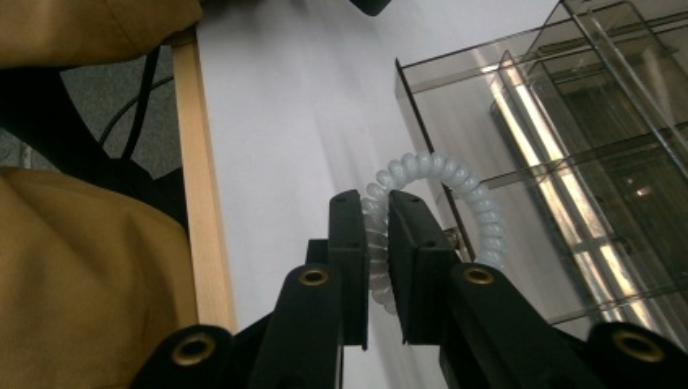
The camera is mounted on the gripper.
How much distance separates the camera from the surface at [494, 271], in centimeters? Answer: It's about 7.2 centimeters away.
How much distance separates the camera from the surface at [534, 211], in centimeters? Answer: It's about 25.5 centimeters away.
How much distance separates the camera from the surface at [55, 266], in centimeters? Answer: It's about 20.7 centimeters away.
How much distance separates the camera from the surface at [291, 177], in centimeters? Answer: It's about 26.6 centimeters away.
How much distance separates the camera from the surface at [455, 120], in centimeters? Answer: It's about 28.4 centimeters away.
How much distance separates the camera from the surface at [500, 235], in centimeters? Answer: It's about 12.5 centimeters away.
